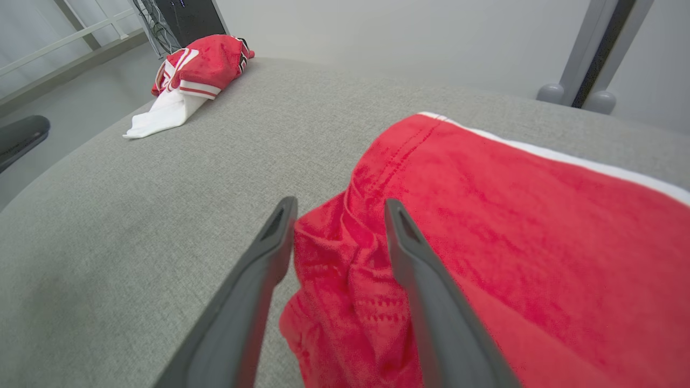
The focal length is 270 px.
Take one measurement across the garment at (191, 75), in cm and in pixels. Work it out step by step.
Physical span ≈ 19.9 cm
Opposite edges: (132, 123), (239, 38)
Span in pixels = √((239 − 132)² + (123 − 38)²) = 137 px
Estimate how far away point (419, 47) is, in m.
0.556
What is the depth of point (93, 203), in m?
0.257
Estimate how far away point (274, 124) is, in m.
0.285
